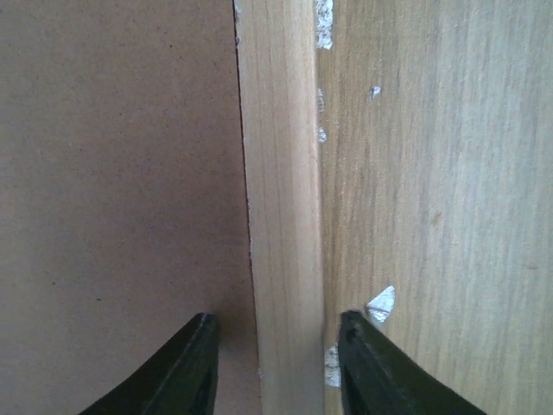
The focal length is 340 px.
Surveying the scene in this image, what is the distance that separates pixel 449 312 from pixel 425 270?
0.054ft

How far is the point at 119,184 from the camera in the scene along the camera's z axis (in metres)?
0.097

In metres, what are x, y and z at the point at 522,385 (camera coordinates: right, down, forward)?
(0.081, 0.057, 0.110)

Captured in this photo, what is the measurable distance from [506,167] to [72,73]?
0.126 meters

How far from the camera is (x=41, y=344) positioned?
112 mm

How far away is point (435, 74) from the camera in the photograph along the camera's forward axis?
96 mm

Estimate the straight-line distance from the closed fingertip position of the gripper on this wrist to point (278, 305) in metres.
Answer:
0.007

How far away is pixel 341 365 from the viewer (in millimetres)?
98

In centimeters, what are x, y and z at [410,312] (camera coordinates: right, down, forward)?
(4.4, 3.3, 11.0)

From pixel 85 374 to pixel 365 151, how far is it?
11.7 cm

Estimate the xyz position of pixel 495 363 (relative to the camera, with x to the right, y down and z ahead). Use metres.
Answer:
(0.072, 0.050, 0.110)

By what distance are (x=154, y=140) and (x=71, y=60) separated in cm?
3.1

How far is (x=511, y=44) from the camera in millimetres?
93

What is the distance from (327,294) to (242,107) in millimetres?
65

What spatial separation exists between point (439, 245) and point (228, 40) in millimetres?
85

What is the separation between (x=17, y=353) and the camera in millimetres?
114

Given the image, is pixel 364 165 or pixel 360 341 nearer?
pixel 360 341

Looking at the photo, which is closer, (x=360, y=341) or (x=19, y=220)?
(x=360, y=341)

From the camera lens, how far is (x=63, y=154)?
0.096 metres

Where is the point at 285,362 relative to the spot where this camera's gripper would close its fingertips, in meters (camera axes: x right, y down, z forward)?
(0.002, 0.010, 0.003)

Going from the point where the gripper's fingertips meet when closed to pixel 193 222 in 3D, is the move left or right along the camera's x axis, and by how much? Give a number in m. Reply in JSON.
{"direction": "left", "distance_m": 0.024}

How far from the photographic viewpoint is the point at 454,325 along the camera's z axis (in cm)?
10.9

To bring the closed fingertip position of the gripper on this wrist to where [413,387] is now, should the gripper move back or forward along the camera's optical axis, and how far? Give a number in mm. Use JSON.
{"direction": "back", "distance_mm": 40}

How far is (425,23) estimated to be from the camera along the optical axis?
3.71 inches
